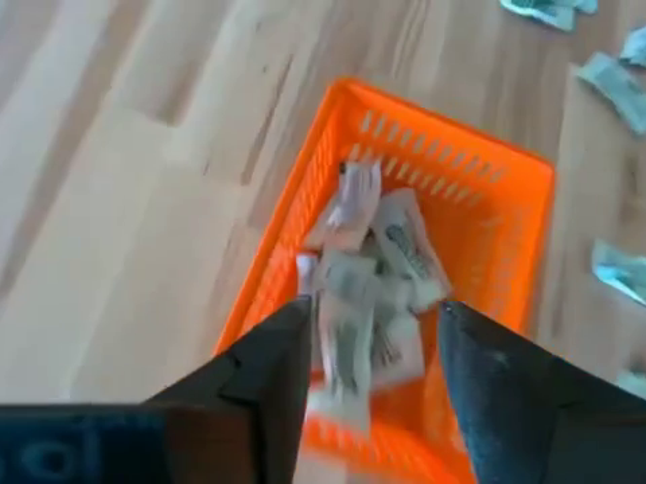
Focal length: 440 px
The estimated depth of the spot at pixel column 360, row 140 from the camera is 23 cm.
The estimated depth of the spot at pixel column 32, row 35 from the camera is 25 cm.
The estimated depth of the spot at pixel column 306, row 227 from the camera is 22 cm.
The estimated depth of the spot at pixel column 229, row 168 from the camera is 24 cm.
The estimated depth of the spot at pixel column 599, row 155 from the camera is 28 cm.
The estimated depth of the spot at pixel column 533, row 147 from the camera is 27 cm.
